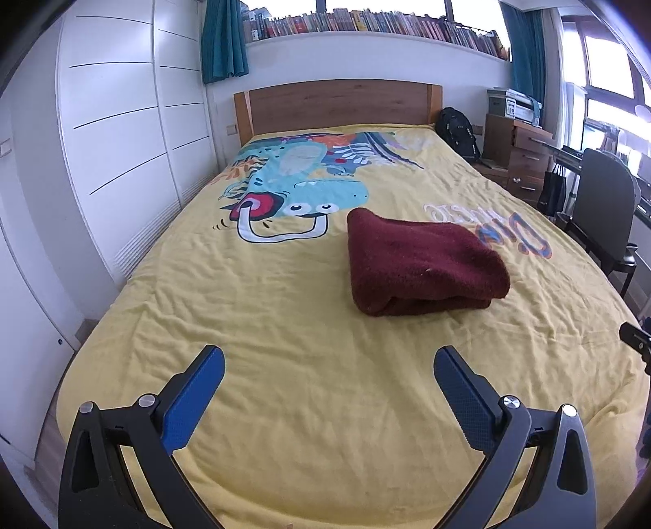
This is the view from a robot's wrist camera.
### Taking depth into account, what's the distance between the wooden headboard at x=342, y=104 and the spot at x=289, y=230 in mm? Format: JSON
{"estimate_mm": 1472}

### Which object has the greater depth, the spot at x=523, y=142 or the dark red fleece garment at x=423, y=265? Format: JSON
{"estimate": "spot at x=523, y=142"}

### Depth reading at the spot at x=517, y=136 in mm? Format: JSON
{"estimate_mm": 1222}

### Would the yellow dinosaur bedspread at x=285, y=309 be farther from the viewpoint than the wooden headboard at x=342, y=104? Format: JSON
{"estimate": false}

### Determine the distance from the dark red fleece garment at x=423, y=265 to the yellow dinosaur bedspread at x=285, y=309. Report lengths in mm. Format: JSON
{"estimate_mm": 233}

